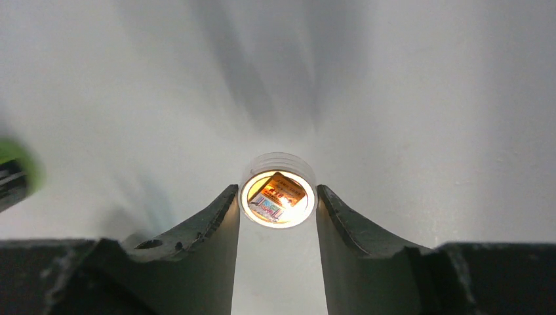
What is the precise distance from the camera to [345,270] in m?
0.083

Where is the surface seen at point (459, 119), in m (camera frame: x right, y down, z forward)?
(0.097, -0.021, 0.151)

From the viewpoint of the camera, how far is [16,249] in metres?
0.035

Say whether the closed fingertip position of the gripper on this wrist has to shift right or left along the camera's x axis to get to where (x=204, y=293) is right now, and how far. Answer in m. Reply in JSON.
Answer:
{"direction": "left", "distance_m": 0.020}

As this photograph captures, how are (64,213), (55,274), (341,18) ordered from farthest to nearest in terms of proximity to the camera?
1. (64,213)
2. (341,18)
3. (55,274)

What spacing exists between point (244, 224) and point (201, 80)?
4.06 inches

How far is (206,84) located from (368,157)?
0.345 feet

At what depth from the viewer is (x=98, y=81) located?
0.574ft

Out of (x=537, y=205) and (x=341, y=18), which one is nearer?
(x=341, y=18)

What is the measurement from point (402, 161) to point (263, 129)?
85mm

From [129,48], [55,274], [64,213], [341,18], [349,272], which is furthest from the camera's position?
[64,213]

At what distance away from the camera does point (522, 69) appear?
0.137 meters

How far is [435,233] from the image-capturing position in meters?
0.183

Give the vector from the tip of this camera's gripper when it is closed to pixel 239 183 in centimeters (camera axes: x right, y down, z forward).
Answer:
(-2.7, -0.1, 4.1)

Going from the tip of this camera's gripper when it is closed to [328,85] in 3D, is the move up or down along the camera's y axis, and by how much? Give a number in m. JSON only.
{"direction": "up", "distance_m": 0.057}

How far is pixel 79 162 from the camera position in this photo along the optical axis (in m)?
0.204

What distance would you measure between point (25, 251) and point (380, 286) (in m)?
0.057

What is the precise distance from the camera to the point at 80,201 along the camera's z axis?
0.221 m

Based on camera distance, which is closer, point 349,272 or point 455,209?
point 349,272

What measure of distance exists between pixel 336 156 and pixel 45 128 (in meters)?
0.202

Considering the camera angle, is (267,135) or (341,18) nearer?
(341,18)

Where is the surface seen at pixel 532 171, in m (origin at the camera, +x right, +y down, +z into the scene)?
(0.142, 0.007, 0.157)

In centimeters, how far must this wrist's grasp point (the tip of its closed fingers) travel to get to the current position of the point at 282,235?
6.7

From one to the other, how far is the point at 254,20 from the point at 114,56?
0.088 meters

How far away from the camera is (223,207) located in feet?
0.360

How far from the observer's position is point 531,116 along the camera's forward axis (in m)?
0.145

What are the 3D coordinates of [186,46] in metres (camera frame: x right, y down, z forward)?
(-0.053, -0.063, 0.158)
